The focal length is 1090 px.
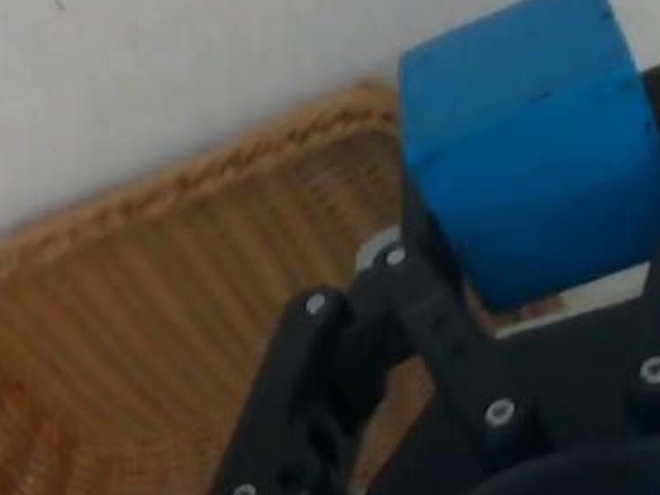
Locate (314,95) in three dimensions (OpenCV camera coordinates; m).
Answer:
(-0.006, -0.060, 0.440)

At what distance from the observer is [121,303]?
0.496 meters

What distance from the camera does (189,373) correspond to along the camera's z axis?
517mm

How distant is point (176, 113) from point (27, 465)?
0.198 m

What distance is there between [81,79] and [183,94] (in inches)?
1.60

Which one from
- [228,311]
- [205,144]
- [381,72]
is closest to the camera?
[381,72]

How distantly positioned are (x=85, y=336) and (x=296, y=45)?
175 mm

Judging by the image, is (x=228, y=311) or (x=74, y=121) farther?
(x=228, y=311)

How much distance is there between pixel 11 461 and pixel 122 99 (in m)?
0.192

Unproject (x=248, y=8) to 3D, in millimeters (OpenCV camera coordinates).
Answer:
(-30, -90, 421)

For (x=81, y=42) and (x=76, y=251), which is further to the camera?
(x=76, y=251)

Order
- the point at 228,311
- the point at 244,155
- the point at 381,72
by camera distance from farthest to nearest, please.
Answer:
the point at 228,311
the point at 381,72
the point at 244,155

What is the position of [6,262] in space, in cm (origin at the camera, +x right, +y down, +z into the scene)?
(-12.3, 0.6, 42.7)

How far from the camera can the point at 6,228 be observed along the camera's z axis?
0.497 metres

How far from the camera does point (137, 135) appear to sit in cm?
46.0

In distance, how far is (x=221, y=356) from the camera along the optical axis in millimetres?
507

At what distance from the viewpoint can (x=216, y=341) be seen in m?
0.502

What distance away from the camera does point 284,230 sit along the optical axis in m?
0.463

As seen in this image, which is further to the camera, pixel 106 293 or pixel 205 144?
pixel 106 293

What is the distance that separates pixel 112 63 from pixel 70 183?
0.063 meters

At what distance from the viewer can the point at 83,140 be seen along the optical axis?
0.465 m

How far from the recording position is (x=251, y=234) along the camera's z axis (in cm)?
46.6

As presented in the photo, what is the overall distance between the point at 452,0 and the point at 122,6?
0.125m
